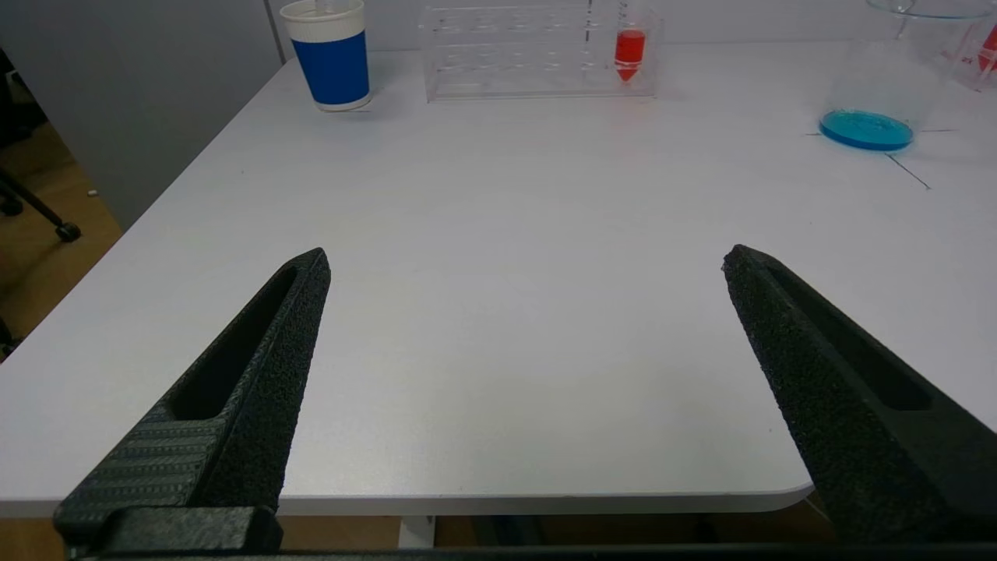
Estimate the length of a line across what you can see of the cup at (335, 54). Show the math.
Actual size ≈ 6.7 cm
Edge pixels: (297, 57), (365, 52)
Size in the image = √((365 - 297)² + (57 - 52)²) = 68 px
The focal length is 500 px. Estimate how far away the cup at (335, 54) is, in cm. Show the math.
Distance from the camera = focal length · actual size / size in the image = 500 · 6.7 / 68 = 49.3 cm
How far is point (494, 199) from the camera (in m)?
0.391
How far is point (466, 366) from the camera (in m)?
0.270
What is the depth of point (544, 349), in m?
0.277
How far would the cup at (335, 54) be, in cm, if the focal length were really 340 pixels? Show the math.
Distance from the camera = focal length · actual size / size in the image = 340 · 6.7 / 68 = 33.5 cm
